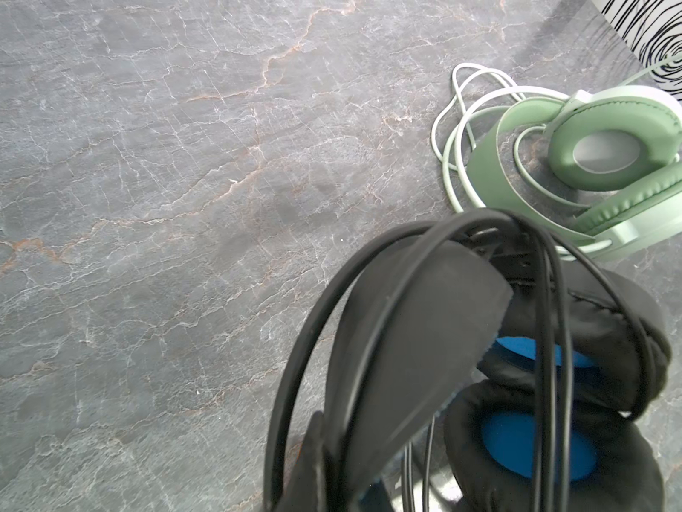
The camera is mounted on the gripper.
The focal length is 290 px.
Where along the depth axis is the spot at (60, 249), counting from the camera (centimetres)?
The spot at (60, 249) lies at roughly 20.2 centimetres from the camera.
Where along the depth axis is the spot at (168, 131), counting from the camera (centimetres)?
The spot at (168, 131) lies at roughly 25.3 centimetres from the camera.
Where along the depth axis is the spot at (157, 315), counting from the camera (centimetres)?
The spot at (157, 315) lies at roughly 20.1 centimetres from the camera.
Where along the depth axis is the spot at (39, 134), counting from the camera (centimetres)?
The spot at (39, 134) lies at roughly 22.7 centimetres from the camera.
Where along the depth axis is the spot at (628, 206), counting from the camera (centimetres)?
The spot at (628, 206) lies at roughly 24.8 centimetres from the camera.
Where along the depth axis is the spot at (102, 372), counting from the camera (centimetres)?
The spot at (102, 372) lies at roughly 18.3 centimetres from the camera.
